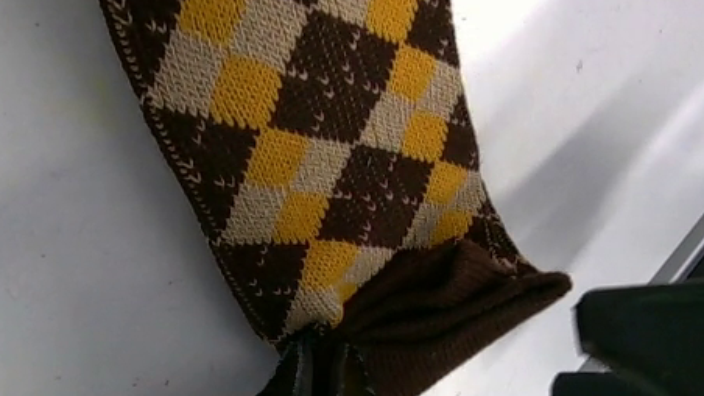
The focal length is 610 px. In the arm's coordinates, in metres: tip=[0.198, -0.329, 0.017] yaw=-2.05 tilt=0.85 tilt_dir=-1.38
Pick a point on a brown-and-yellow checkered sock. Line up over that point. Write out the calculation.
Brown-and-yellow checkered sock: pixel (284, 38)
Going straight down, the gripper lands at: (305, 341)
Error right in the picture ≈ -0.013 m
Error up in the picture ≈ 0.072 m
Picture right, in the arm's axes = (cos(yaw), sin(yaw)) = (cos(-2.05), sin(-2.05)) = (-0.461, -0.887)
Picture up, in the arm's axes = (-sin(yaw), cos(yaw)) = (0.887, -0.461)
Move = error right × picture right + error up × picture up = -0.013 × (-0.461, -0.887) + 0.072 × (0.887, -0.461) = (0.070, -0.022) m
Target = tip + move = (0.198, -0.329) + (0.070, -0.022) = (0.268, -0.351) m
Distance to move = √(0.070² + (-0.022)²) = 0.073 m
Already lined up (within 0.02 m)? 0.073 ≥ 0.02, so no
